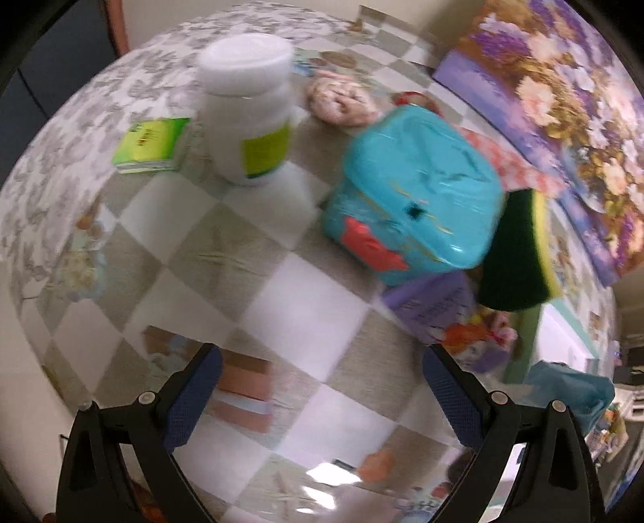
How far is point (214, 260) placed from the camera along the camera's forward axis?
0.510 ft

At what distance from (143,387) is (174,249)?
0.102 m

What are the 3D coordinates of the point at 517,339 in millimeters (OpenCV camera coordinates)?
(198, 64, 186)

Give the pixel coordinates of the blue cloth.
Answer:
(572, 390)

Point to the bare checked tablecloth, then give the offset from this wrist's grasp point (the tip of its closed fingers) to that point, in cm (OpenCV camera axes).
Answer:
(282, 306), offset (-2.5, -1.5, 2.7)

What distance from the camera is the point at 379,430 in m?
0.149

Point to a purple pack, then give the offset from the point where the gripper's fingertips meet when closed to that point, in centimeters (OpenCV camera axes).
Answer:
(435, 306), offset (7.6, -1.5, 2.0)

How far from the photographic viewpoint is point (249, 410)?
13.9 centimetres

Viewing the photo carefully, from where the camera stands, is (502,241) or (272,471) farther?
(502,241)

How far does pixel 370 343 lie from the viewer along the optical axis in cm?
16.3

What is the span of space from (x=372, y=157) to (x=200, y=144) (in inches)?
6.36

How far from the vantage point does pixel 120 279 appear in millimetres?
138

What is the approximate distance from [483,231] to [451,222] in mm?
22

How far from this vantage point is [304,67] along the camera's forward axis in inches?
8.53

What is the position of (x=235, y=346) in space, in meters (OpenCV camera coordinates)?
(-0.054, 0.045, 0.146)

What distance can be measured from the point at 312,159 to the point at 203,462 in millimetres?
247

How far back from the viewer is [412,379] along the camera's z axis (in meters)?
0.162

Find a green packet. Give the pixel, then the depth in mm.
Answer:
(151, 147), 141 mm

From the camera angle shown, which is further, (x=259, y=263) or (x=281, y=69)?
(x=259, y=263)

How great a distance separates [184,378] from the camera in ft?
0.249

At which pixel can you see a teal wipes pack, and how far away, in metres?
(415, 201), 0.092 metres

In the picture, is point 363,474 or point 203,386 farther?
point 363,474

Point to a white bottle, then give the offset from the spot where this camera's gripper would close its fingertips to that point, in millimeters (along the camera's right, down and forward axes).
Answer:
(250,109), offset (-36, -120, -29)
